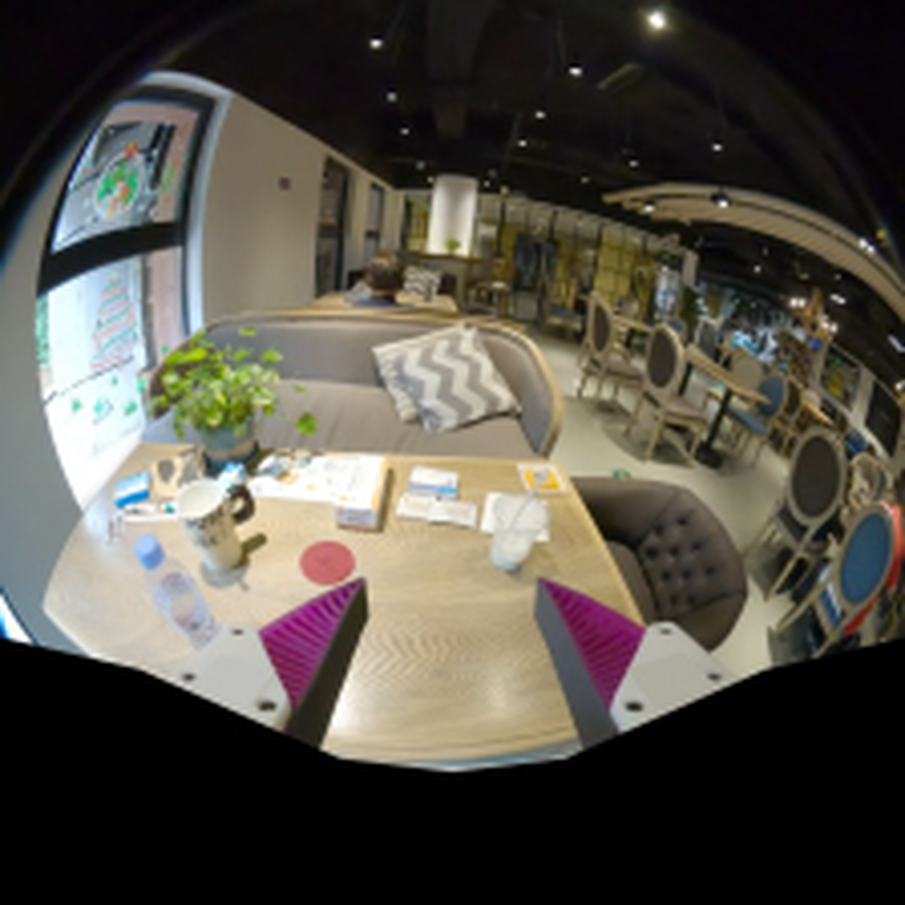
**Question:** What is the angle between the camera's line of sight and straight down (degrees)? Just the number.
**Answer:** 57

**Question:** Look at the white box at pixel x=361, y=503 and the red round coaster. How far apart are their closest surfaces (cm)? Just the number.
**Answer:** 3.5

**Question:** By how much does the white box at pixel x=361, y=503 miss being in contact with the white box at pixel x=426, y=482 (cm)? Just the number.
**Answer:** 4.6

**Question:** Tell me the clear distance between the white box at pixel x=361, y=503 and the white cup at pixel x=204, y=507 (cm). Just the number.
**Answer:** 13.5

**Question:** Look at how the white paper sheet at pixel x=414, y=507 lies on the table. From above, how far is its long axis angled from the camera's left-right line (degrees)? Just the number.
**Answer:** 4

